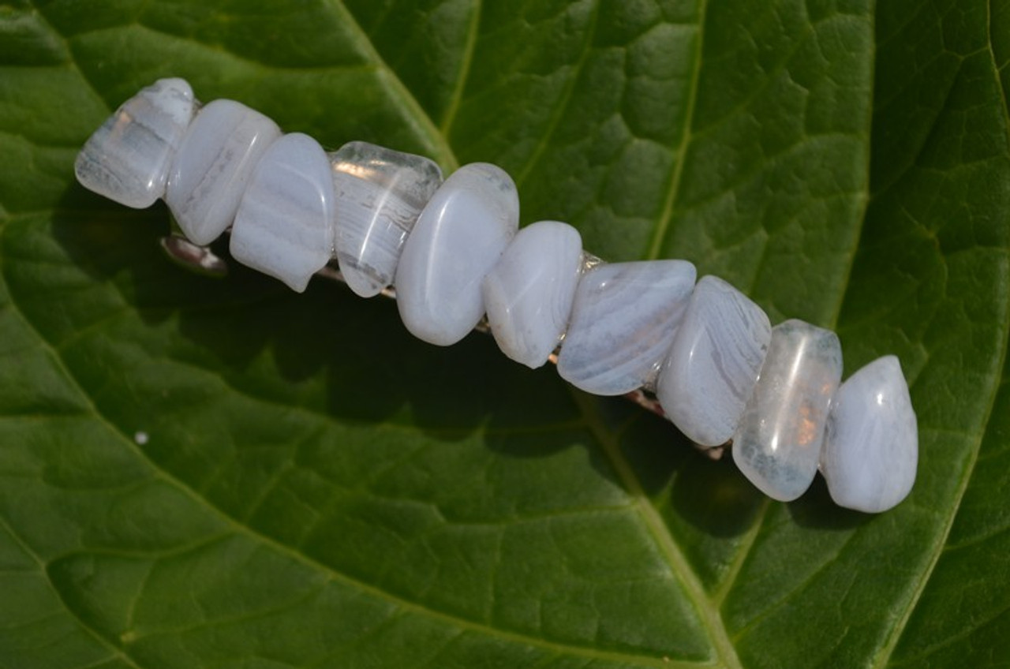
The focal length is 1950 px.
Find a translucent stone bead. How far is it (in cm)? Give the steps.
Location: (454, 254)
Edges: (420, 338), (493, 165)
Size in pixels = sqrt((493 - 420)**2 + (338 - 165)**2) = 188 px
Real size ~ 1.8 cm
Depth = focal length * real size / size in pixels = 1950 * 1.8 / 188 = 18.7 cm
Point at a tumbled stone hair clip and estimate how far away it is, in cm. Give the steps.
Location: (512, 285)
Edges: (106, 121), (912, 449)
Size in pixels = sqrt((912 - 106)**2 + (449 - 121)**2) = 870 px
Real size ~ 8.3 cm
Depth = focal length * real size / size in pixels = 1950 * 8.3 / 870 = 18.6 cm
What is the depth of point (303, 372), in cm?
20.1
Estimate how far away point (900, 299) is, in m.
0.19
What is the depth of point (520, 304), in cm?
18.4
